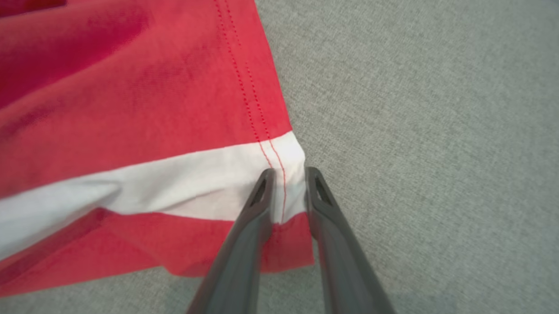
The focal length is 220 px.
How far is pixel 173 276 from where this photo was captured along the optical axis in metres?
0.100

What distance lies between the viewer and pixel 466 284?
0.339ft

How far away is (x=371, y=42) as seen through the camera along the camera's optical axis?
12.2 centimetres

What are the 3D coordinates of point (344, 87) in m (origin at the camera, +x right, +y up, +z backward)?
(0.034, 0.036, -0.116)

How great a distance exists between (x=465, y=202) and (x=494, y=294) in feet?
0.156

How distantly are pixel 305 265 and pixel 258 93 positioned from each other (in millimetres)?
84

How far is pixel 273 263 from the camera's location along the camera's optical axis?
3.84 inches

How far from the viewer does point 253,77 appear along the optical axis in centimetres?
10.9

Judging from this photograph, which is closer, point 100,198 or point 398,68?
point 100,198

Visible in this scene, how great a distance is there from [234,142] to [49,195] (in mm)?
85

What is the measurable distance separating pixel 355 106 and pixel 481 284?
0.354ft

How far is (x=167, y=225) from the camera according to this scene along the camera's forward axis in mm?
99

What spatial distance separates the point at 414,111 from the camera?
0.379ft

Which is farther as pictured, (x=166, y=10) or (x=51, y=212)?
(x=166, y=10)

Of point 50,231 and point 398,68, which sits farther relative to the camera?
point 398,68

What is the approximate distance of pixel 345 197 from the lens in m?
0.106

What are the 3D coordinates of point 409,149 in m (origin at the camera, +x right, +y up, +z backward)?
(0.066, 0.004, -0.112)
